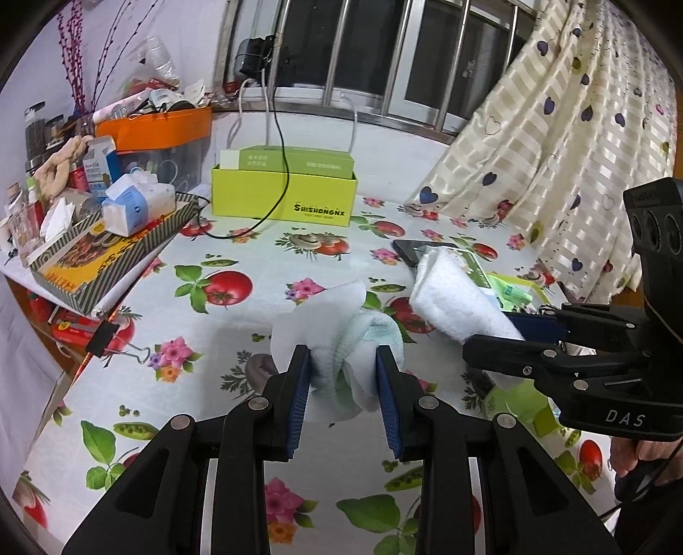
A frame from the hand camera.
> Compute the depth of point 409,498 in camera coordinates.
~15.7 cm.
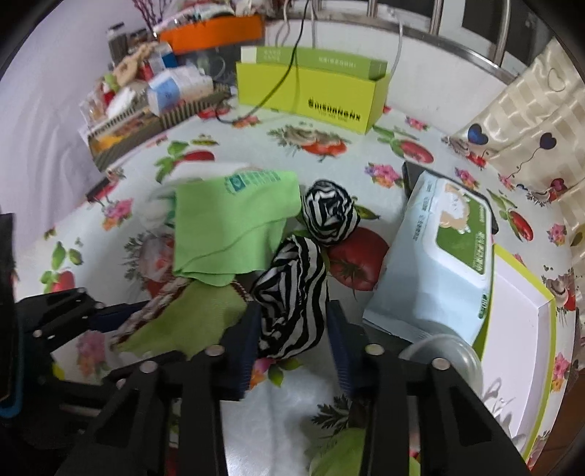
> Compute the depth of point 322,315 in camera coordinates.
~12.3 cm.
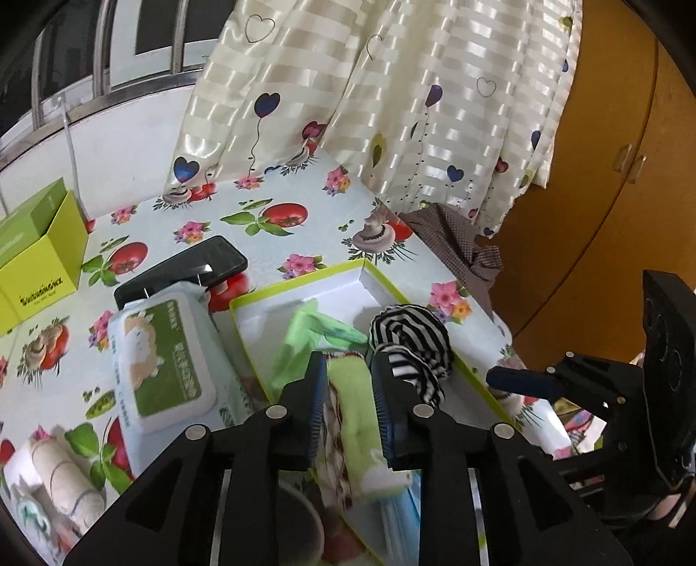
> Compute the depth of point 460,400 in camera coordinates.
~22.1 cm.
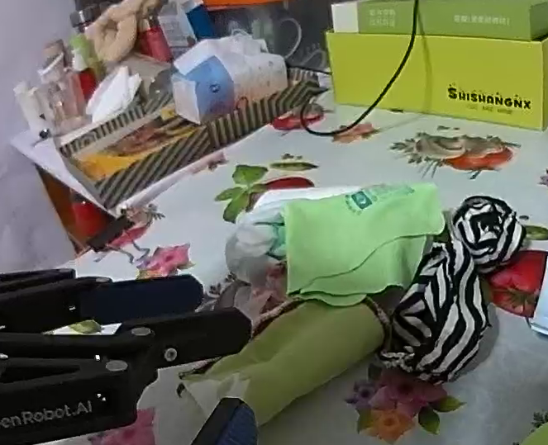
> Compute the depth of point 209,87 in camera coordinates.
~64.4 cm.
